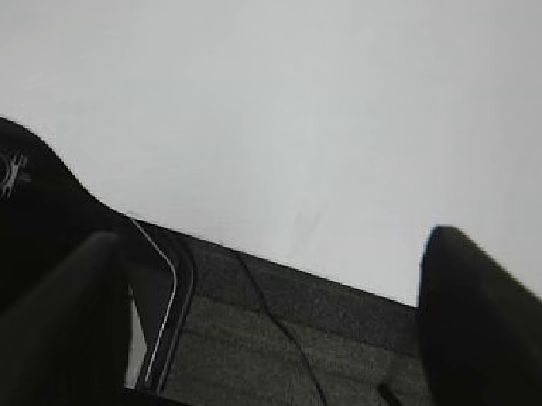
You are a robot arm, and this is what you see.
Depth reading at pixel <432, 71>? Answer: 29.8cm
More than 20cm between the camera and pixel <483, 405>? Return a boolean. Answer: false
Checking: how far is pixel <225, 42> from my camera right now? Answer: 29.5cm
How far does the camera sit from pixel <335, 13>? Answer: 29.5cm
So how far away from us is pixel <280, 57> in this picture? Answer: 29.6cm
Estimate the camera's range to pixel <68, 2>. Answer: 29.3cm
